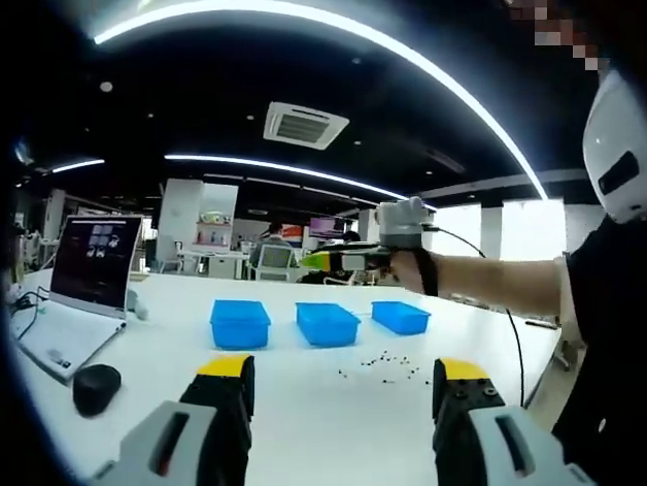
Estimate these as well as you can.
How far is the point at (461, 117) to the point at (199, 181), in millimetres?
5183 mm
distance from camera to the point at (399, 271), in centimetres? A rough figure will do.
30 cm
